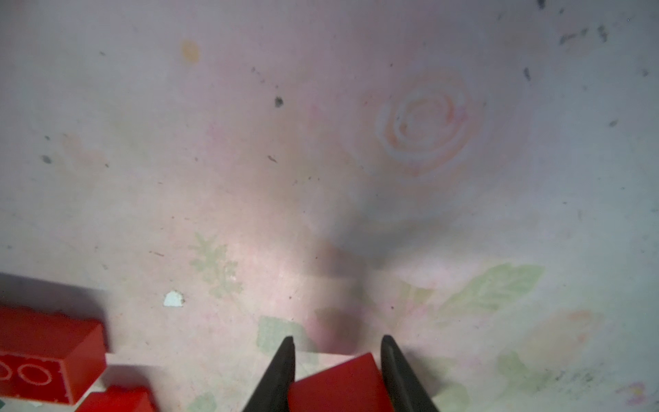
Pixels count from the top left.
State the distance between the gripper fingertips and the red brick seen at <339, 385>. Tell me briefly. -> It measures 1.7 cm.
